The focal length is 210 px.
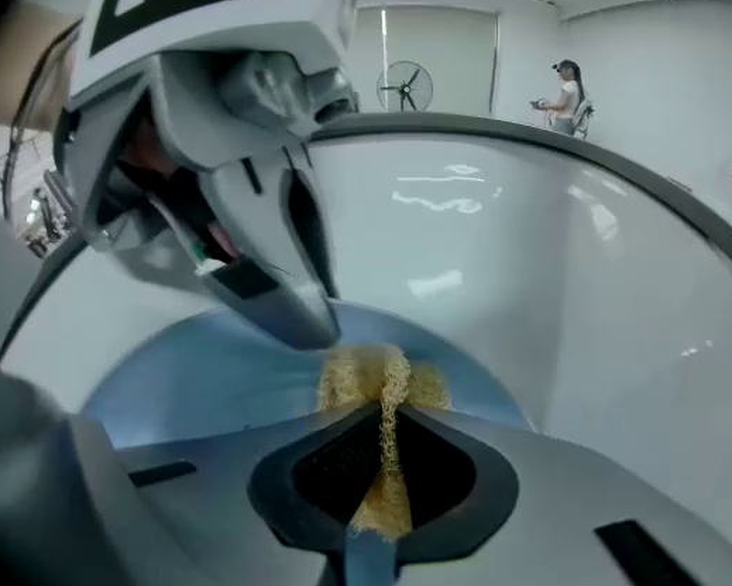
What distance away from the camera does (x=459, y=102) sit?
2.409 metres

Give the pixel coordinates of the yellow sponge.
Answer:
(373, 379)

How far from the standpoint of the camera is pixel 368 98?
261.2 centimetres

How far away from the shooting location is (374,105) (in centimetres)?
268.0

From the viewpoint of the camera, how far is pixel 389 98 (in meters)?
2.274
